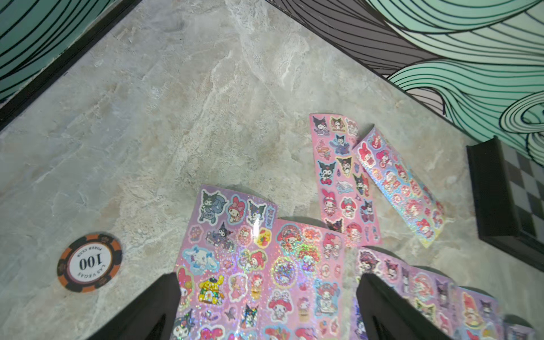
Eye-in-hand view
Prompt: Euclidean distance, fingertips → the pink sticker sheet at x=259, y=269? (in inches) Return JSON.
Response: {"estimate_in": 4.3}

